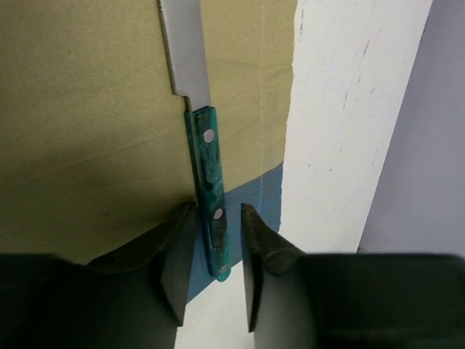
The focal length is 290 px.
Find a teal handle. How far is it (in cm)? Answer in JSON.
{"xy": [200, 121], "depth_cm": 12.5}
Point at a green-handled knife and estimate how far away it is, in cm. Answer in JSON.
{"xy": [182, 17], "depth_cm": 10.4}
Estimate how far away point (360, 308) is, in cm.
3.1
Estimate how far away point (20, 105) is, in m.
0.080
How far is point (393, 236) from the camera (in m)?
0.540
